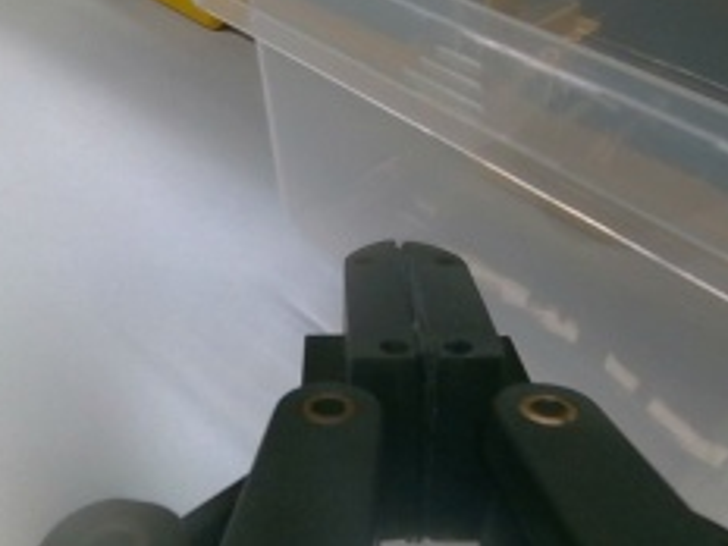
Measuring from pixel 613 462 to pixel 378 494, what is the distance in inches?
0.90

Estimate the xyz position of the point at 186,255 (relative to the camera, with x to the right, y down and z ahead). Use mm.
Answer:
(-53, -5, 200)

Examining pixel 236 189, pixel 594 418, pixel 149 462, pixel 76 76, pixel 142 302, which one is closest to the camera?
pixel 594 418

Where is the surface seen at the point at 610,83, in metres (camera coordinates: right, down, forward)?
(0.028, -0.022, 0.078)

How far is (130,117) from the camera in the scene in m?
0.247

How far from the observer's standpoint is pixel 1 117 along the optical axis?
24.8 cm

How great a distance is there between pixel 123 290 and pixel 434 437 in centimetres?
13.6

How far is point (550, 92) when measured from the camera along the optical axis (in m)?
0.084

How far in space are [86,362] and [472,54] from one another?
0.436 feet

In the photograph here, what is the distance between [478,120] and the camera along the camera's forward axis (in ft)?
0.304

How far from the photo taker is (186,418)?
16.4 cm

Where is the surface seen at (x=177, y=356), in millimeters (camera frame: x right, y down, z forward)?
(-49, 22, 177)

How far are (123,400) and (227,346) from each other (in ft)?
0.094

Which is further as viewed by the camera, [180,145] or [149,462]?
[180,145]

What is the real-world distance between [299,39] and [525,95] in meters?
0.043

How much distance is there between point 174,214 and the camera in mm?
212

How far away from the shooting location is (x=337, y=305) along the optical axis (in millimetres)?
188

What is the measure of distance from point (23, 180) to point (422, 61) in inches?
6.96

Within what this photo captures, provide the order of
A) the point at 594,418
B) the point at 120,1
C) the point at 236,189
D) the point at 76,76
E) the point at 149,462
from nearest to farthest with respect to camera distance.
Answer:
the point at 594,418 < the point at 149,462 < the point at 236,189 < the point at 76,76 < the point at 120,1

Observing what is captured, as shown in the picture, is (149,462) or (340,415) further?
(149,462)

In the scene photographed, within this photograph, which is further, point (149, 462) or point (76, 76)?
point (76, 76)

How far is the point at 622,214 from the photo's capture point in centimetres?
8.4

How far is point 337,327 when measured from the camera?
18.2cm
